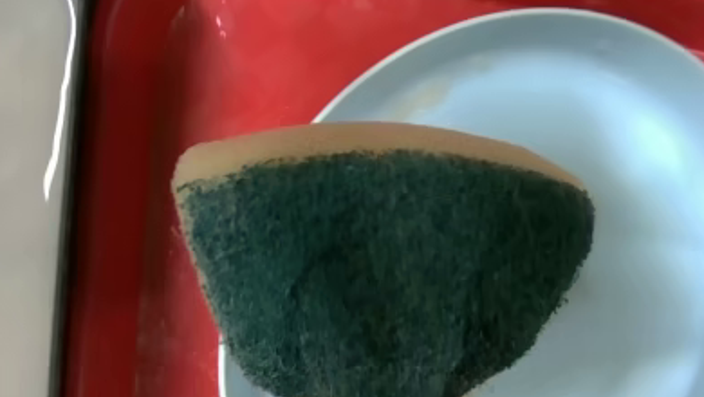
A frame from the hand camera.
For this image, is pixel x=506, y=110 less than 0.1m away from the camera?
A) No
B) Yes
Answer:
A
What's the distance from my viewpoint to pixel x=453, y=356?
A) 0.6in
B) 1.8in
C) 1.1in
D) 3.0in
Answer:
D
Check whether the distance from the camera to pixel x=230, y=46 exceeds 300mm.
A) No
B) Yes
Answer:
A
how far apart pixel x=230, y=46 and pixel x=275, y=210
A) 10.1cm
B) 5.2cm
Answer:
A
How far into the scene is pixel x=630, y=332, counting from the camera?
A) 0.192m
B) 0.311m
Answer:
A
